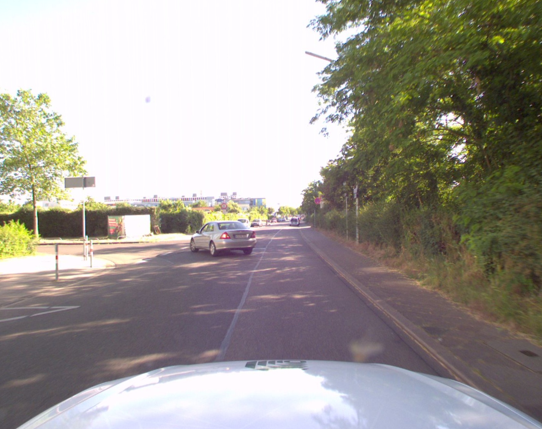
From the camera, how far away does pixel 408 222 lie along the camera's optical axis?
1103 centimetres

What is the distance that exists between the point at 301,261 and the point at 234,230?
3408mm

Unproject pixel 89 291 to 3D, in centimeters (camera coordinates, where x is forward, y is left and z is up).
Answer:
(822, 399, -166)

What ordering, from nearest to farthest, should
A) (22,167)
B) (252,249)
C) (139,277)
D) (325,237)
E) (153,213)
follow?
1. (139,277)
2. (252,249)
3. (325,237)
4. (22,167)
5. (153,213)

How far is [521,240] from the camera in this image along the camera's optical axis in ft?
17.0

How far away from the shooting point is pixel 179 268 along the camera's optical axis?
1140cm

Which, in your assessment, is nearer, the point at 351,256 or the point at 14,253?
the point at 351,256

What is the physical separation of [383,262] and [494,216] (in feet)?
17.2

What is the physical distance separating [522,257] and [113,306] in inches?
256

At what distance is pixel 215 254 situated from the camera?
14861 mm

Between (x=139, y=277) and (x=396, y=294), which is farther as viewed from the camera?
(x=139, y=277)

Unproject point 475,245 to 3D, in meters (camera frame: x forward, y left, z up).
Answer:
(6.18, -3.39, -0.51)

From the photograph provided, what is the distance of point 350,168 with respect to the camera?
12184 millimetres

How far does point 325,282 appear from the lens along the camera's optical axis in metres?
8.30

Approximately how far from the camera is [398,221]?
1166 cm

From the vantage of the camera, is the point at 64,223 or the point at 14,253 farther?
the point at 64,223

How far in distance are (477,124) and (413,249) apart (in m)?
3.64

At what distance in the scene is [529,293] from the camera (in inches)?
203

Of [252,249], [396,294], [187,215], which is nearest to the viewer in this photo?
[396,294]

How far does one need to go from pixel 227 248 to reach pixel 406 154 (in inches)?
295

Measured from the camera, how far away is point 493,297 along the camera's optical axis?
529 centimetres

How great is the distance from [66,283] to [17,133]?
21.9 metres

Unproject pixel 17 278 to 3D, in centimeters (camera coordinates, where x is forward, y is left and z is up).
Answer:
(1004, 683, -171)
